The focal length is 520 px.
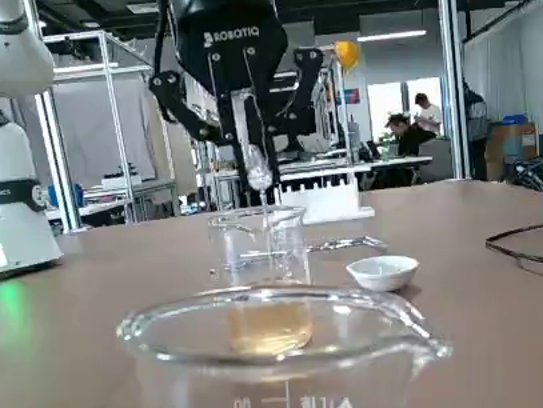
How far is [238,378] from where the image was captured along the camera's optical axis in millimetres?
109

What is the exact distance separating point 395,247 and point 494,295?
25.3 cm

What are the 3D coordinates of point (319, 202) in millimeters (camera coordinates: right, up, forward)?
(96, 3, 1023)

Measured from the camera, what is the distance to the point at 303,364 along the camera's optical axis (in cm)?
10.8

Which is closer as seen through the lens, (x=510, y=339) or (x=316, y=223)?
(x=510, y=339)

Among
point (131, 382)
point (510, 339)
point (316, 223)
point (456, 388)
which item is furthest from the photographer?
point (316, 223)

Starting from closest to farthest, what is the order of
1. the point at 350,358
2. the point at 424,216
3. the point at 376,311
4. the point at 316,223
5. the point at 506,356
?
the point at 350,358 < the point at 376,311 < the point at 506,356 < the point at 424,216 < the point at 316,223

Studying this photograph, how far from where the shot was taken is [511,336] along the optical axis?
0.334 meters

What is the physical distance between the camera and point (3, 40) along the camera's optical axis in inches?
34.55

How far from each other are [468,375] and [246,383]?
22.7 cm

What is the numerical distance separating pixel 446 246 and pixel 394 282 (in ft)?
0.692

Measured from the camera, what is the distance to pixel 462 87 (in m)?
1.455

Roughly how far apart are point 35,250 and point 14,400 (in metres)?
0.576

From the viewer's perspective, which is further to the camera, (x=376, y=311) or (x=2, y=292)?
(x=2, y=292)

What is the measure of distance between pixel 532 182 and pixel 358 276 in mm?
811

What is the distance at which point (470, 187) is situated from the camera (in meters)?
1.247

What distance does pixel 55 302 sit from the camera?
2.132ft

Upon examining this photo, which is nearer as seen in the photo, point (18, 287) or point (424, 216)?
point (18, 287)

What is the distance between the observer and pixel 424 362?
317 millimetres

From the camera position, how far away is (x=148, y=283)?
681 mm

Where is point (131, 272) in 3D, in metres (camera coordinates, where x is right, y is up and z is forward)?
(-0.202, -0.102, 0.772)

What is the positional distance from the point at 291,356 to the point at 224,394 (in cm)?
1.7

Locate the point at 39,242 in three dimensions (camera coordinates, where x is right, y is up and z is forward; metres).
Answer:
(-0.383, -0.066, 0.900)
